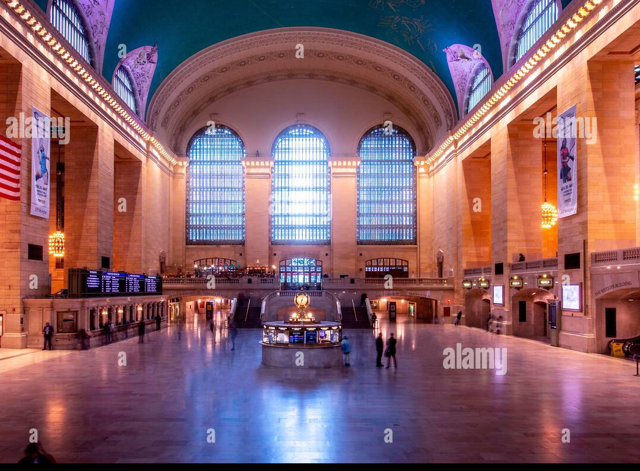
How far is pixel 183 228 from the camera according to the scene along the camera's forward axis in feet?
154

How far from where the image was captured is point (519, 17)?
27.2 m

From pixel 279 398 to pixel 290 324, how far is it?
16.2ft

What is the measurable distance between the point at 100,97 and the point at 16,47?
863cm

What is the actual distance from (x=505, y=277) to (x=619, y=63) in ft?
37.8

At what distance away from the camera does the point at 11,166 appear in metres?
18.7

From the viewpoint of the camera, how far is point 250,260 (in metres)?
46.5

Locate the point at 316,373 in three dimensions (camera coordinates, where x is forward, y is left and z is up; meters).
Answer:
(14.94, 0.09, -3.65)

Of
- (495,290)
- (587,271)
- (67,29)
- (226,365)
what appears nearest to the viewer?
(226,365)

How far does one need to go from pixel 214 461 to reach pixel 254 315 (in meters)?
27.0

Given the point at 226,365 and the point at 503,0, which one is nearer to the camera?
the point at 226,365

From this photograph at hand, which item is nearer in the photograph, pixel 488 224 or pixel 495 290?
pixel 495 290

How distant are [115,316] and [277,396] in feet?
54.3

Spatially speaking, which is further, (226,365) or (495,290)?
(495,290)

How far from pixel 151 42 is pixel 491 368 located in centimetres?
2703

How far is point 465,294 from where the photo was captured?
36803 mm

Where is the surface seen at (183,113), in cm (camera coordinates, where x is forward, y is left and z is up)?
(4479, 1097, 973)

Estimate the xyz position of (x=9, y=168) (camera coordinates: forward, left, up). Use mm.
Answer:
(18544, 10408, 2227)

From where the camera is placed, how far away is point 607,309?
2024 cm

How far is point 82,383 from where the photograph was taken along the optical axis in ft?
43.6

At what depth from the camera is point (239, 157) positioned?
157ft

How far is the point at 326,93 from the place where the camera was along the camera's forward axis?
47.1m
